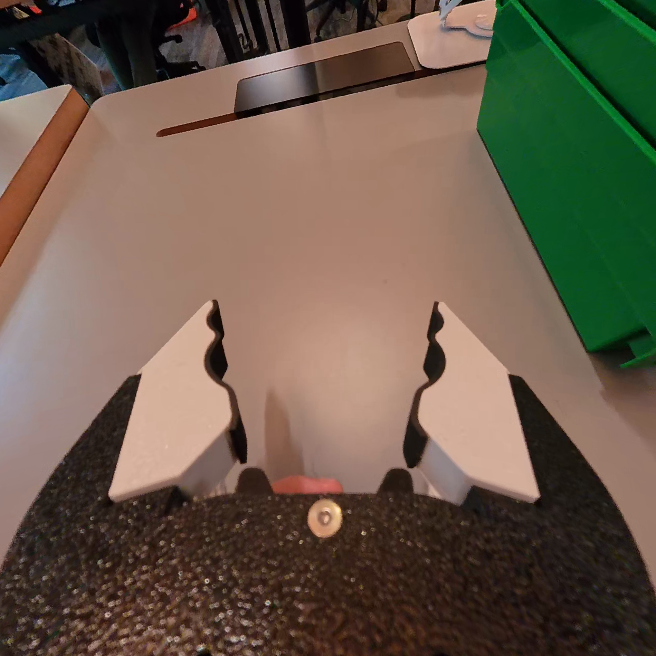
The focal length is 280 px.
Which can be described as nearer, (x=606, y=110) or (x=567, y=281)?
(x=606, y=110)

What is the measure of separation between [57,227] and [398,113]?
44.1 cm

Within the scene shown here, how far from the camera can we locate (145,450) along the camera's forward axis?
6.5 cm

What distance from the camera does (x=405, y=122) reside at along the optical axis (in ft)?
1.076

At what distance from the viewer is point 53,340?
0.262 m

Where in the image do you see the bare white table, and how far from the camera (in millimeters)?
(282,229), 282 millimeters

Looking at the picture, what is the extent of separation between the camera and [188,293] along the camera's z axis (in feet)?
0.864

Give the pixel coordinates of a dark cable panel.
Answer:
[318, 78]

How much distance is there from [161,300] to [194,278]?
0.036 m

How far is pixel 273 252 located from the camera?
27.0cm

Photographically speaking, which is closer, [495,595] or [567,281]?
[495,595]

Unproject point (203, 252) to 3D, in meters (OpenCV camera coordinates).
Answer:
(-0.129, -0.079, 0.285)

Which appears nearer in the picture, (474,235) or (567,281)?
(567,281)

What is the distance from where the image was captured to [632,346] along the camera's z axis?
6.17 inches

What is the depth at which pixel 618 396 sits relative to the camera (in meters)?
0.174

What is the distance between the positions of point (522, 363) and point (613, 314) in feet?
0.177

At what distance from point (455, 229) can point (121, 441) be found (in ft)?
0.887

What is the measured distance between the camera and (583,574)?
47 mm

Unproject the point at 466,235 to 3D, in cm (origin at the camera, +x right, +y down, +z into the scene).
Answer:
(12.0, -8.2, 24.5)
